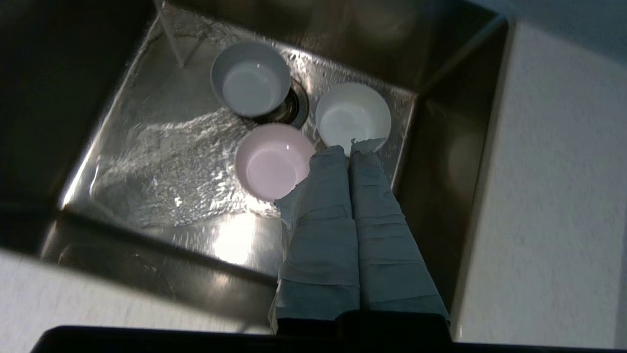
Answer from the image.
i need the depth for the white bowl at [353, 116]
Give it in cm. Format: JSON
Answer: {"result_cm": 53.5}
Does the gap between the lens and the spot at pixel [250, 248] exceed 30 centimetres? Format: JSON
Answer: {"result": true}
So is the pink bowl at [273, 162] further from the camera than 100 centimetres, would you say? Format: JSON
Answer: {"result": false}
So how far away from us is the spot at pixel [567, 254] in this picture, in cm? Format: JSON
Answer: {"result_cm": 30.8}
Report the depth value at the spot at pixel [608, 170]. Give it in cm. Format: JSON
Answer: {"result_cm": 33.4}
Assess if the spot at pixel [387, 155] is at a larger distance from the camera than the spot at pixel [573, 177]. Format: JSON
Answer: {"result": true}
Verify: the spot at pixel [161, 125] has smaller depth from the camera than the spot at pixel [35, 307]. Format: JSON
Answer: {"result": false}
